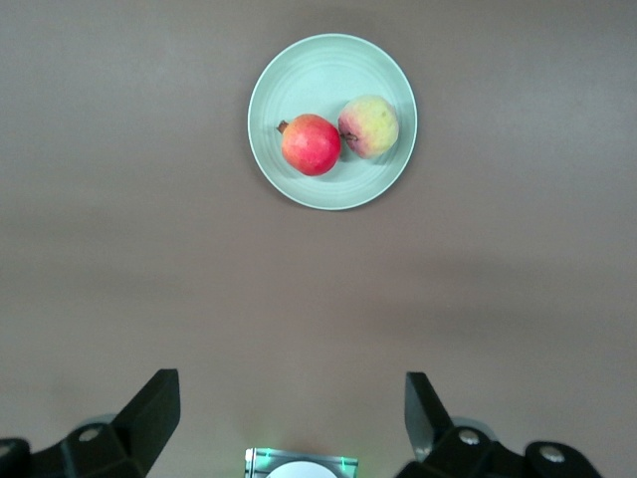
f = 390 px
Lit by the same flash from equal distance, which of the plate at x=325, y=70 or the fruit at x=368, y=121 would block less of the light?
the fruit

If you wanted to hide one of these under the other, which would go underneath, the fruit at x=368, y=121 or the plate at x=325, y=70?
the fruit

